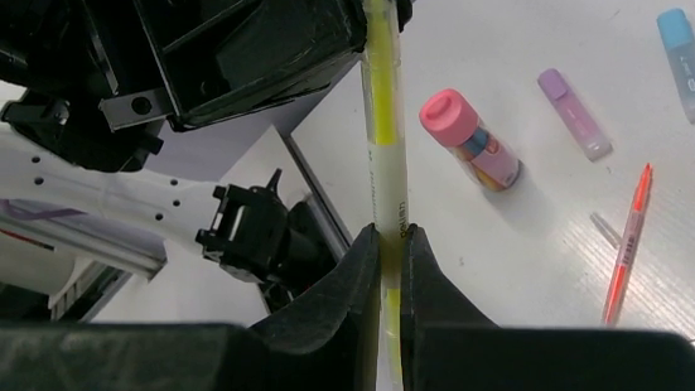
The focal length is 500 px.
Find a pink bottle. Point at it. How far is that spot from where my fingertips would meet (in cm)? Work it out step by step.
Where the fingertips would meet: at (393, 238), depth ≈ 14.9 cm
Pink bottle: at (448, 117), depth ≈ 40.8 cm
Forward = object depth − fingertip depth = 40.8 − 14.9 = 25.9 cm
Right of the fingertips ≈ 3.5 cm
Down from the fingertips ≈ -6.6 cm
Distance = √(forward² + right² + down²) = √(25.9² + 3.5² + (-6.6)²) = 27.0 cm
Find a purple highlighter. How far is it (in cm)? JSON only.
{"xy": [580, 124], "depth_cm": 46.2}
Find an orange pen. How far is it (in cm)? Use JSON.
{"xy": [631, 237], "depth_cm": 39.3}
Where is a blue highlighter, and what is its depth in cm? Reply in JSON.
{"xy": [693, 82], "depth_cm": 41.7}
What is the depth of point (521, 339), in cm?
3.4
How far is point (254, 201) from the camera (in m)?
0.49
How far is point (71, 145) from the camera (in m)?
0.27
